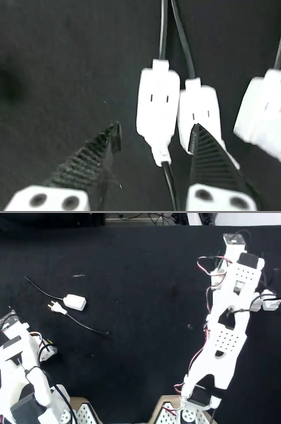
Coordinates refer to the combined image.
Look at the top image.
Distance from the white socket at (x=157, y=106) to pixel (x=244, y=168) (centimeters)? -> 11.3 centimetres.
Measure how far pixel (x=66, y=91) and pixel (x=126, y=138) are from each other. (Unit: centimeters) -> 6.5 centimetres.
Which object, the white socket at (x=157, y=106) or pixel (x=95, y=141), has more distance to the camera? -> The white socket at (x=157, y=106).
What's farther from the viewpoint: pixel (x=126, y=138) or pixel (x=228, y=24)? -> Pixel (x=126, y=138).
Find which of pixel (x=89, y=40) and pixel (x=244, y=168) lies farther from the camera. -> Pixel (x=244, y=168).
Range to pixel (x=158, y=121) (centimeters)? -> 14.7 centimetres.
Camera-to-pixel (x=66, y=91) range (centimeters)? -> 16.7 centimetres.
